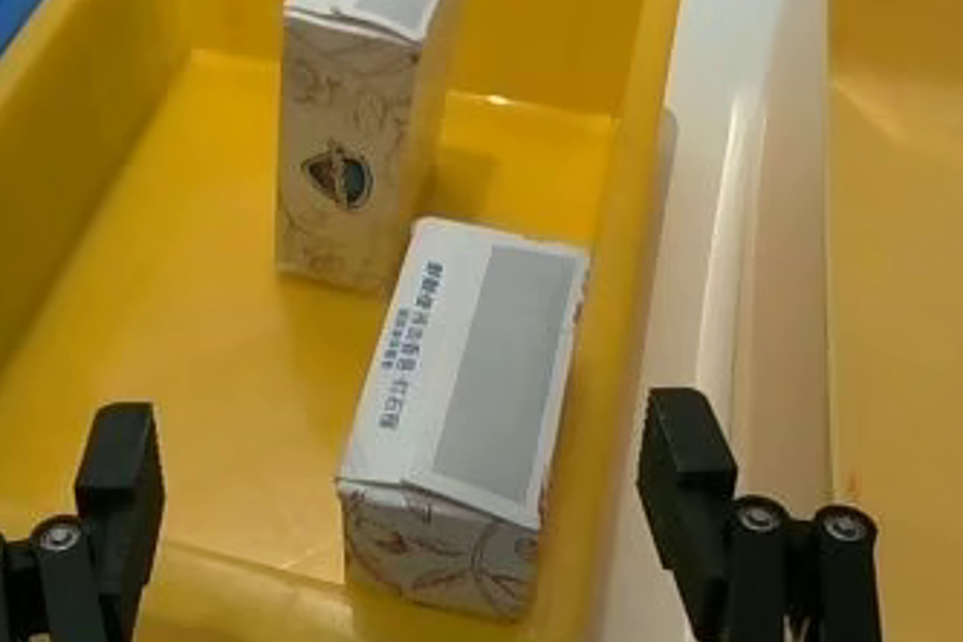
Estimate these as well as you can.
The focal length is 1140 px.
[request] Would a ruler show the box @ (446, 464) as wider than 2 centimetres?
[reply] yes
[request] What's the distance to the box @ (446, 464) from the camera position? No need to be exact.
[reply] 18 centimetres.
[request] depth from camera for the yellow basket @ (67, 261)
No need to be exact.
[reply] Roughly 34 centimetres.
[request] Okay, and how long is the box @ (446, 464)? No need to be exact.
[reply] close to 7 centimetres
